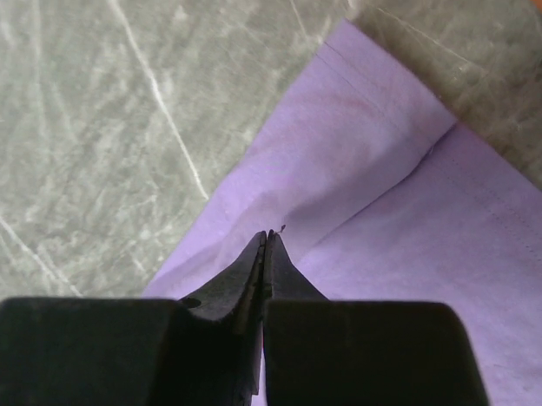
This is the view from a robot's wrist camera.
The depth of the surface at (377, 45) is 6.1 inches.
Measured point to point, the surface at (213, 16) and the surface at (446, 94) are 5.0 inches apart.
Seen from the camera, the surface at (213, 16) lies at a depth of 7.3 inches.
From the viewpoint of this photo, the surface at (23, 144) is 10.1 inches away.
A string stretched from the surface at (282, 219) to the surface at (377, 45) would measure 3.8 inches.
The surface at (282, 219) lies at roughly 7.3 inches from the camera.
